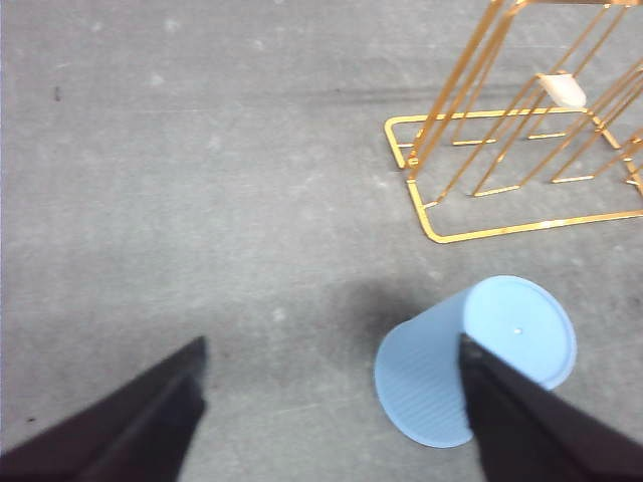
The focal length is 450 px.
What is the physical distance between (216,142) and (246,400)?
0.677ft

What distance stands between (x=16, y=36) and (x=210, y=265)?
0.277m

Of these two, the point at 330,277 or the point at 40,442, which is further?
the point at 330,277

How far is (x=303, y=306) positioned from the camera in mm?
321

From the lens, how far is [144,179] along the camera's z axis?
1.135 feet

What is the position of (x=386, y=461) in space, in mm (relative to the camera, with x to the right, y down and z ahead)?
(32, 136, 282)

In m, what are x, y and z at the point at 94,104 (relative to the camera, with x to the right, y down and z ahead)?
(-0.193, -0.110, 0.371)

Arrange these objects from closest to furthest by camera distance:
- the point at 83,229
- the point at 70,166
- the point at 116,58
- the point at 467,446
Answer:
1. the point at 467,446
2. the point at 83,229
3. the point at 70,166
4. the point at 116,58

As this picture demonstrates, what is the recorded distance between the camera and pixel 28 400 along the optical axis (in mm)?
262

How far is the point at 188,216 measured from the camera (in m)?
0.338

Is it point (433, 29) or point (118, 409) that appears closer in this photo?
point (118, 409)

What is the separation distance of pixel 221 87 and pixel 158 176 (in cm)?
10.9

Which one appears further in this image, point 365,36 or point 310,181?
point 365,36

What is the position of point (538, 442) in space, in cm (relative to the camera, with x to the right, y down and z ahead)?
(3.8, 3.7, 8.5)

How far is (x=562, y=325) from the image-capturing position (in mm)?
222

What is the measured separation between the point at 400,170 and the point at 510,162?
0.361 ft

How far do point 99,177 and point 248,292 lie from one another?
14.3cm

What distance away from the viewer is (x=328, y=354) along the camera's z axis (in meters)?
0.307

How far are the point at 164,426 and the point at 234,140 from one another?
313 millimetres

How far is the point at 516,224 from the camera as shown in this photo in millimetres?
391

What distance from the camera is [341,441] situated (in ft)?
0.927

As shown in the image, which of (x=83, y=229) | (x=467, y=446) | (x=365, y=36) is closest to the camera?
(x=467, y=446)

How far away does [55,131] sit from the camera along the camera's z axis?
0.352 meters
